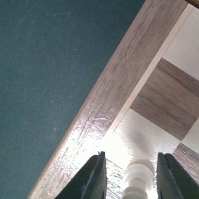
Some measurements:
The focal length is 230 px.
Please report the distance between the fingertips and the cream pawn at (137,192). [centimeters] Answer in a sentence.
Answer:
The cream pawn at (137,192) sits 1.2 centimeters from the gripper's fingertips.
